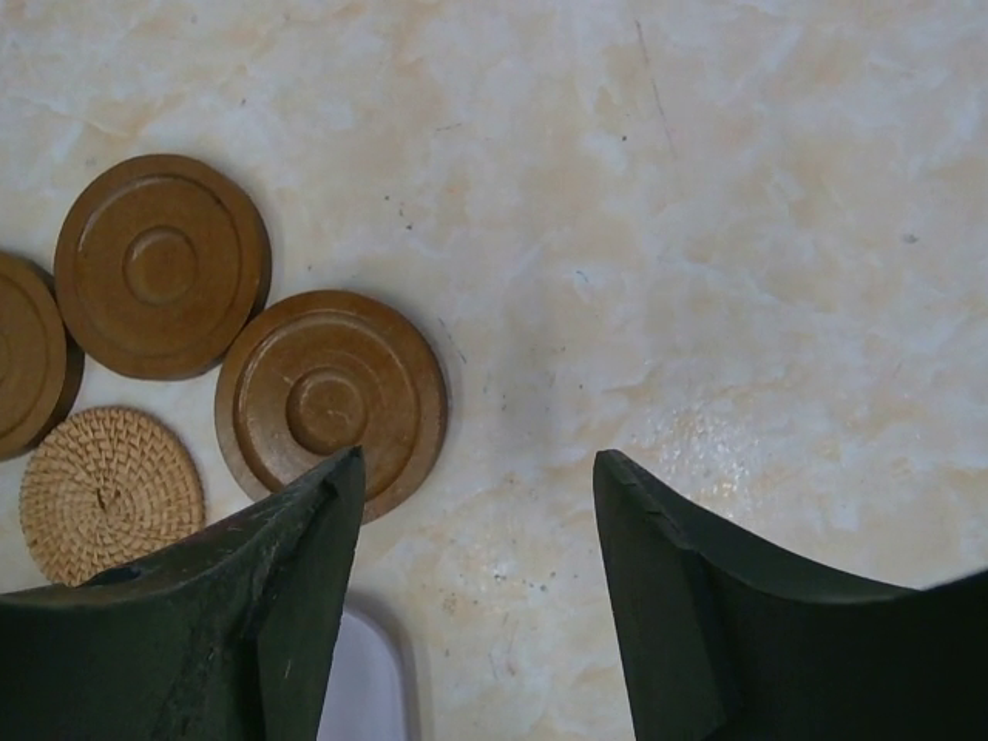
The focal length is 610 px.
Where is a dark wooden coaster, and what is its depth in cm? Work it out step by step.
Pixel: (162, 258)
Opposite edges: (90, 352), (227, 180)
Size in the image = sqrt((227 - 90)^2 + (352 - 180)^2) = 220 px
Actual size: about 10.8 cm
Distance from the camera = focal length * actual size / size in the image = 610 * 10.8 / 220 = 29.9 cm
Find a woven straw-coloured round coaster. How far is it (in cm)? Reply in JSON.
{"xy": [111, 490], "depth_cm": 29.4}
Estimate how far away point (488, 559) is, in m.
0.275
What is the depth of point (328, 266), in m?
0.288
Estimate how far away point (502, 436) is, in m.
0.275
